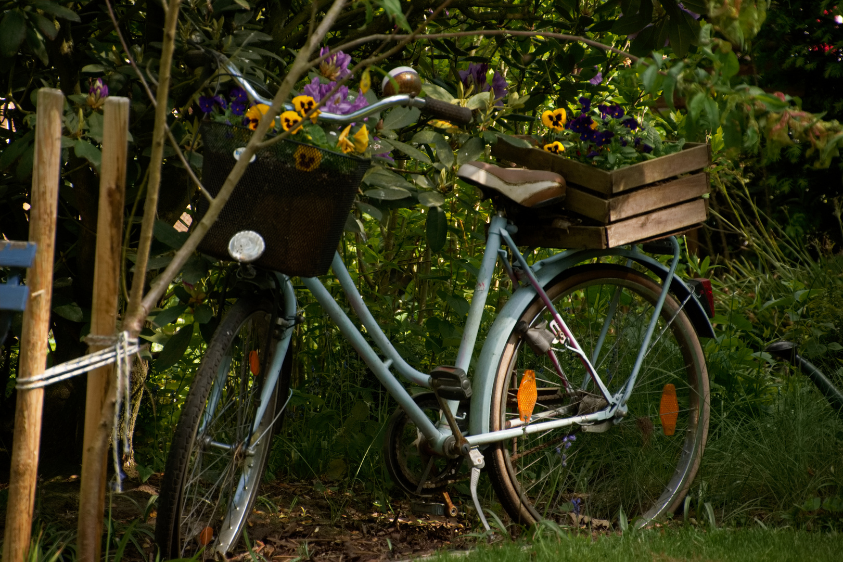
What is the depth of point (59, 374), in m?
6.520
